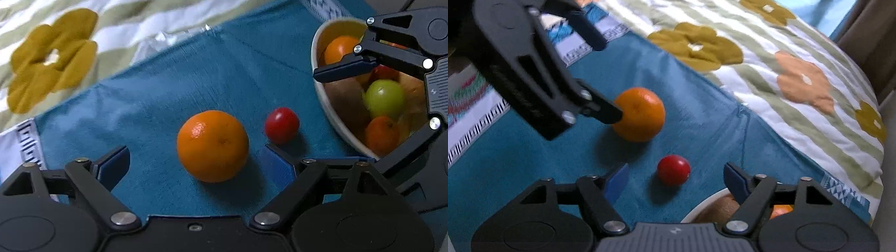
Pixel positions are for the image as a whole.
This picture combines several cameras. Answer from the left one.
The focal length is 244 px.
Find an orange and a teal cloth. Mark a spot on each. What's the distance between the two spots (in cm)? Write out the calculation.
Orange: pixel (213, 145), depth ~ 17.2 cm
Teal cloth: pixel (141, 101), depth ~ 23.5 cm
Difference across the image ~ 7.2 cm
Depth difference = 23.5 - 17.2 = 6.3 cm
Straight-line distance = sqrt(difference across the image**2 + depth difference**2) = sqrt(7.2**2 + 6.3**2) = 9.6 cm
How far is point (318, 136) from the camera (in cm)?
22.1
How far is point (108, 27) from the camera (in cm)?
52.3
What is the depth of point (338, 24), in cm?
26.3
